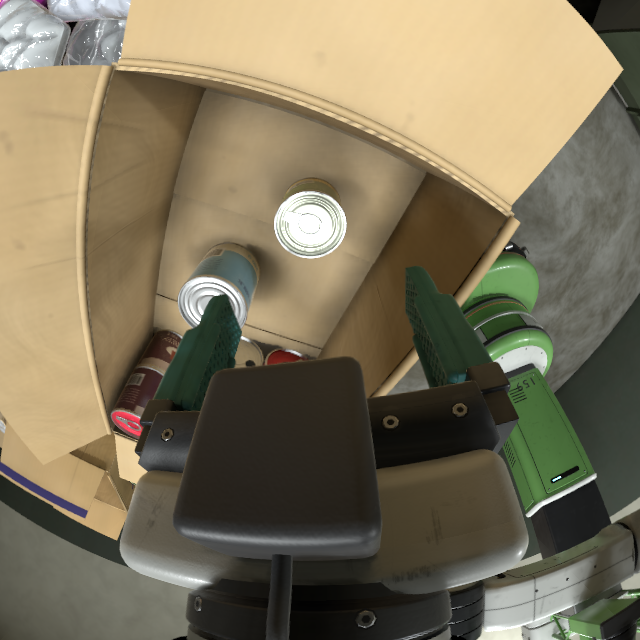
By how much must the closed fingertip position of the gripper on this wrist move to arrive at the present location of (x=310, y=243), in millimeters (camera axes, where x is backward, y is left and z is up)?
(-95, 7, 57)

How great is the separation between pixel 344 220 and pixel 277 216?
0.056 metres

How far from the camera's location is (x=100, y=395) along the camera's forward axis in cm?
24.6

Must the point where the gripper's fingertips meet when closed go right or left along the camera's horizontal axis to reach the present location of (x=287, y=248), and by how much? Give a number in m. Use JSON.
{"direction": "left", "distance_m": 0.027}

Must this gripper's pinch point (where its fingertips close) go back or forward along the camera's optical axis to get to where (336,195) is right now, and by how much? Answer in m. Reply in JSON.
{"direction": "forward", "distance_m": 0.100}

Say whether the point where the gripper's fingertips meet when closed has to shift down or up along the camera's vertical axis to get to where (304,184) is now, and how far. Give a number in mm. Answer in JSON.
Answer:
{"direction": "up", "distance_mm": 113}

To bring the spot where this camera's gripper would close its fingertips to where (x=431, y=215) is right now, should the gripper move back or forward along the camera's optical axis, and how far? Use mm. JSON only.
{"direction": "forward", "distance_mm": 83}

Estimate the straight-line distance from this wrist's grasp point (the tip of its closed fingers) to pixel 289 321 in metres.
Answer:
0.237

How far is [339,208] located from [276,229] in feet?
0.185

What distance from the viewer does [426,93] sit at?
10.3 centimetres

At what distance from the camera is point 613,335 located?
1362 mm

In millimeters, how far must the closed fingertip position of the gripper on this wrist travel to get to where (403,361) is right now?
96

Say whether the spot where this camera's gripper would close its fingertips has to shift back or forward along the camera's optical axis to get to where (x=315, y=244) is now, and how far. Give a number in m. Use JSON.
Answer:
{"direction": "forward", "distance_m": 0.095}

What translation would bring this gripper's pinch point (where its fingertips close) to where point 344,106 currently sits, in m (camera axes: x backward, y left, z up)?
(0.043, -0.013, 0.093)

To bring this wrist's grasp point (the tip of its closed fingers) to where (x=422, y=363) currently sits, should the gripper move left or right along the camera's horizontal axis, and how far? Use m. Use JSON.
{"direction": "right", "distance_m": 0.046}

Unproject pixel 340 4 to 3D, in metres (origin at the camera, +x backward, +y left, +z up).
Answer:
(-0.073, -0.009, 0.134)

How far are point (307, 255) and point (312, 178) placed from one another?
8.6 centimetres

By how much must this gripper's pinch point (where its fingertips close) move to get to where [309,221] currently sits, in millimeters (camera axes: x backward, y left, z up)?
(-83, 8, 74)

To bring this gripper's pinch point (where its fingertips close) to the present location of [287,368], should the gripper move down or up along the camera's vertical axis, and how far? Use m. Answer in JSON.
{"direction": "down", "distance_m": 0.019}

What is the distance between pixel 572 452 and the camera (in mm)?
512
